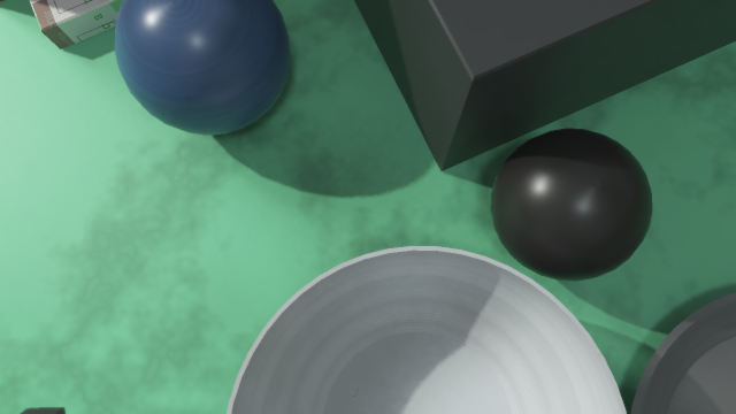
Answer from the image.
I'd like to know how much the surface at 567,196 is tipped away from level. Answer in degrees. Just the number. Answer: 22
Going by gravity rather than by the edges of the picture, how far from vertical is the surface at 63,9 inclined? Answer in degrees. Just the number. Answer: 90
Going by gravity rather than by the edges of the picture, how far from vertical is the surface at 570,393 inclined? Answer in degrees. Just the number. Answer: 39
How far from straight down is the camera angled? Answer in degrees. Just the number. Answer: 14
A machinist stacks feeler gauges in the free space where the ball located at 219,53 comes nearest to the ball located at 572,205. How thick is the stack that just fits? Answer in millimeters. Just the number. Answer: 91
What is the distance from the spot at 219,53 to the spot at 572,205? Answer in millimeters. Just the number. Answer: 130
